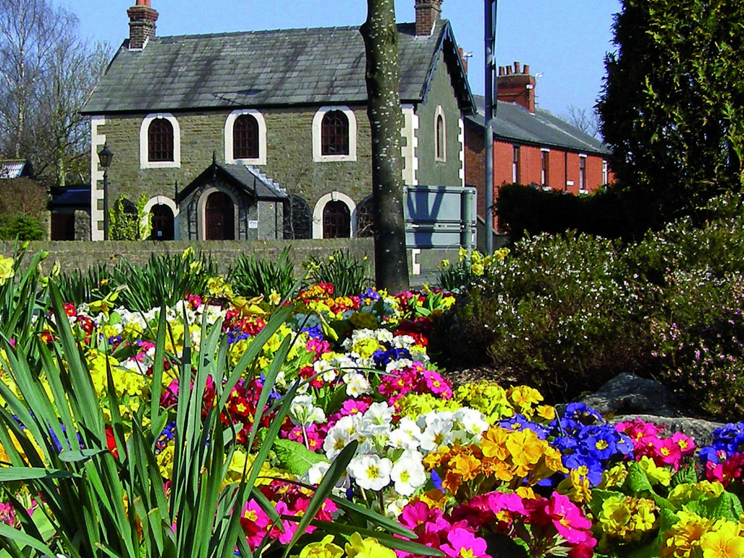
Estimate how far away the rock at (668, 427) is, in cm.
433.6
